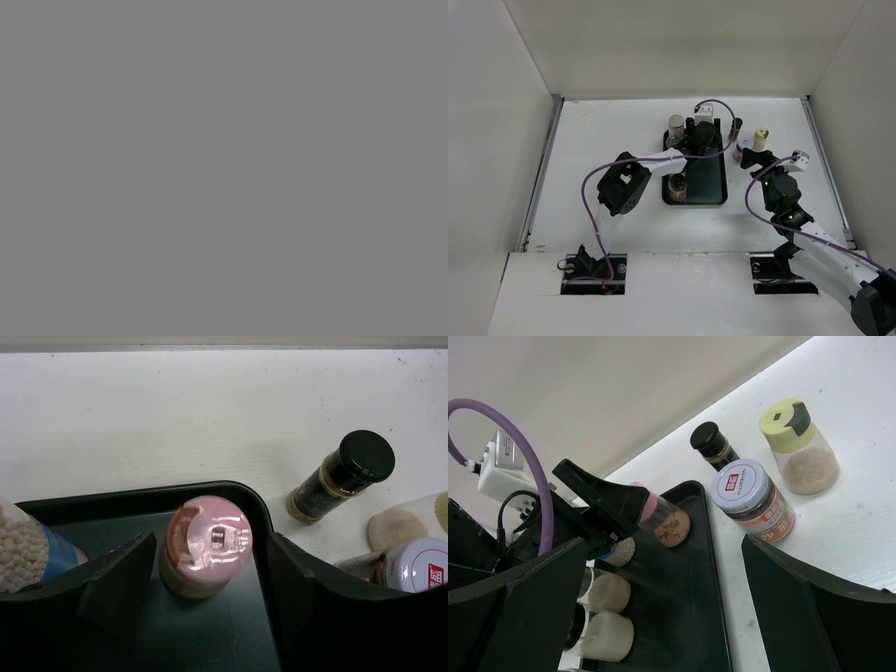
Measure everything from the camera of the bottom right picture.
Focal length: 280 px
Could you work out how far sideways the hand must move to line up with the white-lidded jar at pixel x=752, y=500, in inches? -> Right by 3 in
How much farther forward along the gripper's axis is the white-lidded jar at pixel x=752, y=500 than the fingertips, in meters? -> 0.09 m
